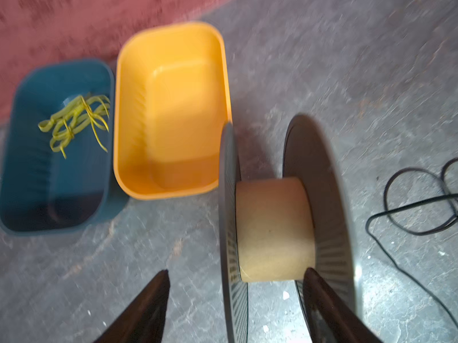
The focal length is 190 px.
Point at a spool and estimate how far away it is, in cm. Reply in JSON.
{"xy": [283, 218], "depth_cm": 14.7}
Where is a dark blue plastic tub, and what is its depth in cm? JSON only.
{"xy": [58, 193], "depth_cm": 32.5}
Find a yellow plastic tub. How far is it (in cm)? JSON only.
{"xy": [172, 109], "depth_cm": 33.9}
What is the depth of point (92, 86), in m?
0.339
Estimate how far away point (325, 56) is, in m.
0.337
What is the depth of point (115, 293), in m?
0.290
